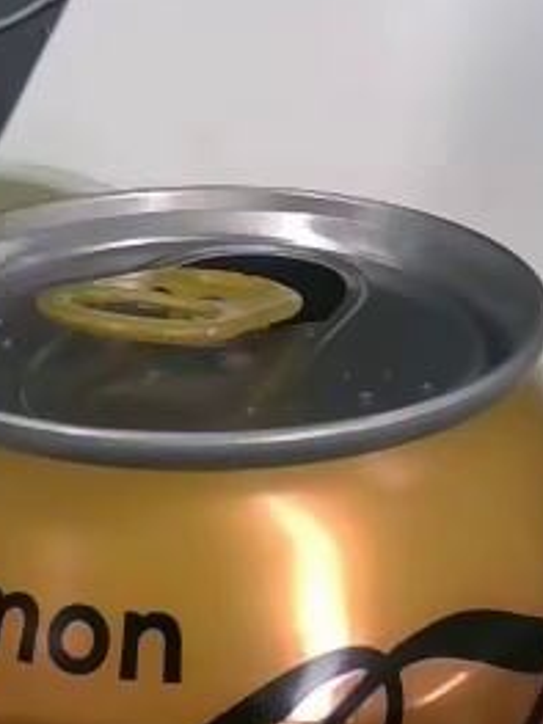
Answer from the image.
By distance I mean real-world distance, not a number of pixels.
Euclidean distance the point at (525,139) to the point at (469,23)	2.9in
the point at (447,34) depth	23.6in
the point at (265,116) camera distance	22.6in
the point at (23,150) to the point at (326,1) dist	7.4in
